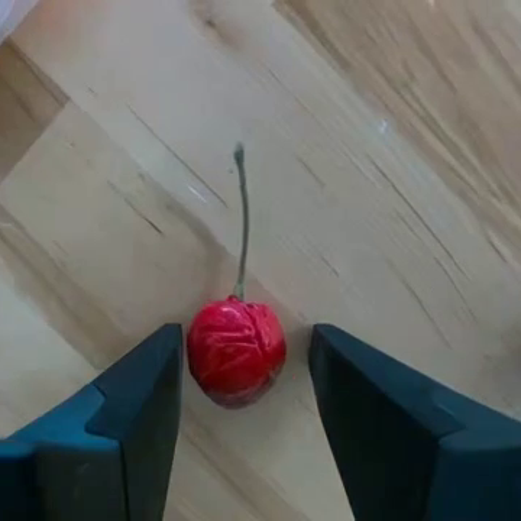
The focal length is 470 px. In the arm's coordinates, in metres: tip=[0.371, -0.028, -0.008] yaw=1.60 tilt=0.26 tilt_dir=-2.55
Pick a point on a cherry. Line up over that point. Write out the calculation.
Cherry: pixel (235, 349)
Spot straight below the gripper: (250, 344)
Offset right in the image ≈ -0.002 m
Offset up in the image ≈ 0.003 m
Image right, in the arm's axes = (cos(yaw), sin(yaw)) = (cos(1.60), sin(1.60)) = (-0.029, 1.000)
Image up, in the arm's axes = (-sin(yaw), cos(yaw)) = (-1.000, -0.029)
Move = offset right × image right + offset up × image up = -0.002 × (-0.029, 1.000) + 0.003 × (-1.000, -0.029) = (-0.003, -0.002) m
Target = tip + move = (0.371, -0.028) + (-0.003, -0.002) = (0.368, -0.030) m
Length of the move = √((-0.003)² + (-0.002)²) = 0.004 m
Lined up before moving (within 0.02 m)? 0.004 < 0.02, so yes
